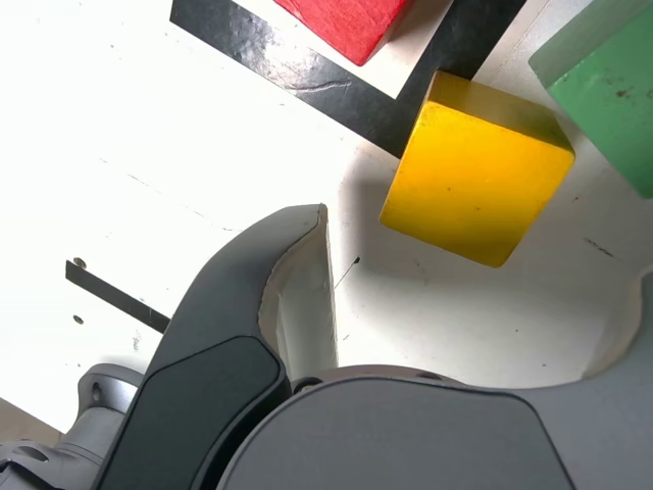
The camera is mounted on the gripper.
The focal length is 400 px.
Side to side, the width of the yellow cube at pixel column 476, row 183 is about 4 cm.
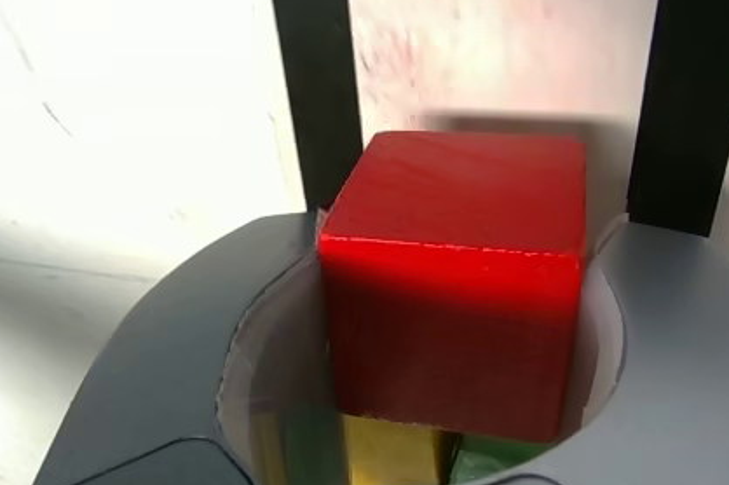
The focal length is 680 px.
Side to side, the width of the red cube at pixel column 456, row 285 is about 4 cm.
